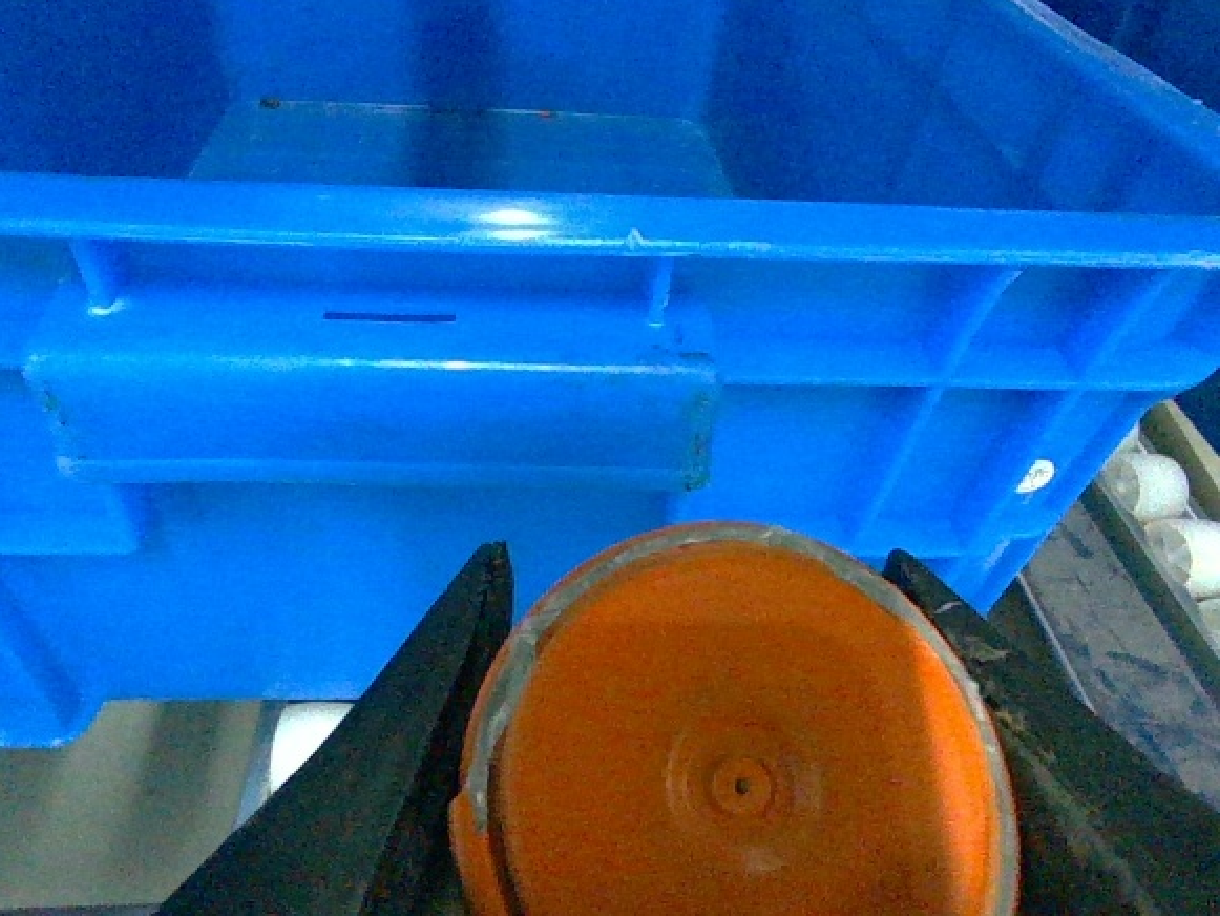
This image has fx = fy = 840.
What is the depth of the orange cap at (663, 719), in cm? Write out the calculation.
Physical span ≈ 4.1 cm
Endpoints: (471, 719), (987, 719)
Apparent span = 987 − 471 = 516 px
Depth = focal length × physical span / apparent span = 840 × 4.1 / 516 = 6.7 cm
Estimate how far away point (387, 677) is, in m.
0.073
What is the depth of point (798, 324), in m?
0.143
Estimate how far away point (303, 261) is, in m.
0.126
